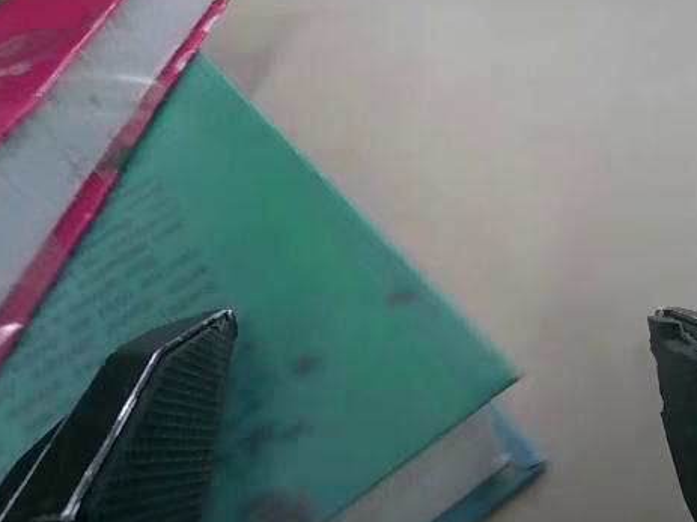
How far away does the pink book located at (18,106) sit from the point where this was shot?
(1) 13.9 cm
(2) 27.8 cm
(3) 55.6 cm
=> (1)
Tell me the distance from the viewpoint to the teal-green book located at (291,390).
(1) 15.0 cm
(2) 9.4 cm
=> (2)
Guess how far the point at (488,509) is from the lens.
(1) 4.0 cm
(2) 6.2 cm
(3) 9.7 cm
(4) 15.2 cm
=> (3)
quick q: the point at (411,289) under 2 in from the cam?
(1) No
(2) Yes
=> (1)
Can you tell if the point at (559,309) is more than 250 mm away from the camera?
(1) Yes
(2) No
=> (2)
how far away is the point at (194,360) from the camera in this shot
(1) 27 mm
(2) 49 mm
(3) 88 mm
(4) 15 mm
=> (3)
